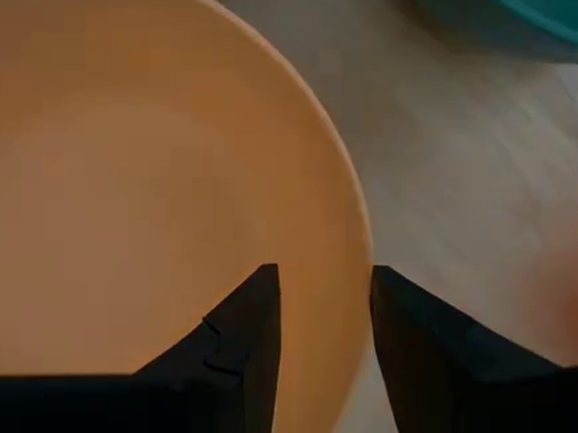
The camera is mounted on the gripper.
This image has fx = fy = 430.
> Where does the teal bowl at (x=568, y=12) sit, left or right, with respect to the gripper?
right
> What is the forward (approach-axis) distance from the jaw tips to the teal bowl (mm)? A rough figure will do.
93 millimetres
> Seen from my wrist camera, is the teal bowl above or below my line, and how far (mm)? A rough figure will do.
68 millimetres up
